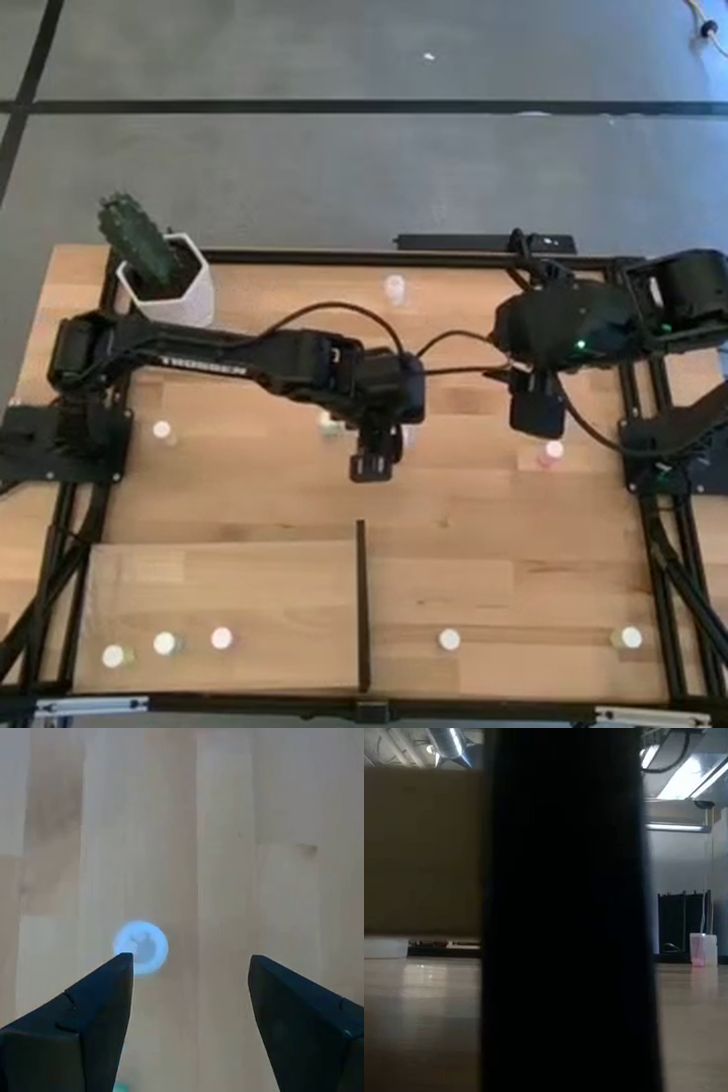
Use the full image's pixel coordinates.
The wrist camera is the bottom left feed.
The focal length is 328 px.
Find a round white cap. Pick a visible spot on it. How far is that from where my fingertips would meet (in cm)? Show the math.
Where the fingertips would meet: at (192, 970), depth ≈ 11.0 cm
Round white cap: at (140, 947), depth ≈ 25.2 cm
Forward = object depth - fingertip depth = 25.2 - 11.0 = 14.2 cm
Right of the fingertips ≈ -2.7 cm
Down from the fingertips ≈ 0.8 cm
Distance = √(forward² + right² + down²) = √(14.2² + (-2.7)² + 0.8²) = 14.5 cm
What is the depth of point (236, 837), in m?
0.262
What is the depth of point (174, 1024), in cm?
24.5
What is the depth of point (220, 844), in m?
0.261
